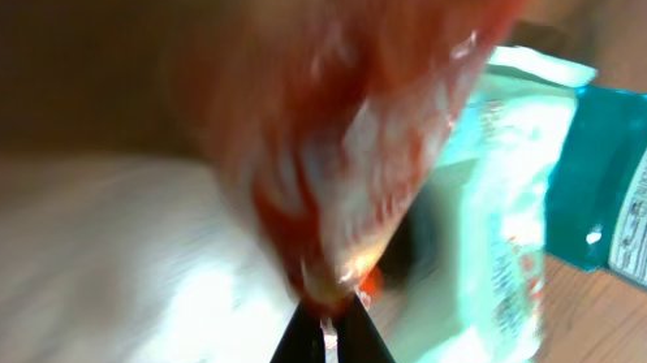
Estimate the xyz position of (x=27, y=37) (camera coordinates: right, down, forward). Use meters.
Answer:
(-0.064, -0.031, 0.089)

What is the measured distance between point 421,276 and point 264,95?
3.18 inches

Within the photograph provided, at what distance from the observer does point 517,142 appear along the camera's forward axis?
0.144 m

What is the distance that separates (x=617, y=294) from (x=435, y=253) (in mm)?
234

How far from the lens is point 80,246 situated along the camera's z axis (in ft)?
0.361

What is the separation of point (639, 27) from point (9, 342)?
0.894ft

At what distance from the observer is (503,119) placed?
0.138 meters

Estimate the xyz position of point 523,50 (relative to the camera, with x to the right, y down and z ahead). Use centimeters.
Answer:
(6.9, -4.5, 14.4)

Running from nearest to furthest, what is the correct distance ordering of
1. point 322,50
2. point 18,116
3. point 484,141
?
point 18,116
point 322,50
point 484,141

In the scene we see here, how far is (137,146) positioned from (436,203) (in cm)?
9.0

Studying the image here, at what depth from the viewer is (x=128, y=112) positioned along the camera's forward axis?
0.104 metres

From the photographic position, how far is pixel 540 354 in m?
0.265

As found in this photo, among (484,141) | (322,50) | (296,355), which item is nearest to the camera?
(296,355)

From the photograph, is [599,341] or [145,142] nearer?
[145,142]

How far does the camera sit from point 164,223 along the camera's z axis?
0.389 feet

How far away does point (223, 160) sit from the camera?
0.391 ft

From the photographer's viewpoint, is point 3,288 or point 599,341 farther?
point 599,341

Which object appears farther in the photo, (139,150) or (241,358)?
(241,358)

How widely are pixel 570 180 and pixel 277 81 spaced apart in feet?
0.420

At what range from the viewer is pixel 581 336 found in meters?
0.288

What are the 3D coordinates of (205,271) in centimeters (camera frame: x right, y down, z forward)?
(-3.6, 2.8, 13.0)

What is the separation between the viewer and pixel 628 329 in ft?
1.079

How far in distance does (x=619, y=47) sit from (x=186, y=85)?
196 mm
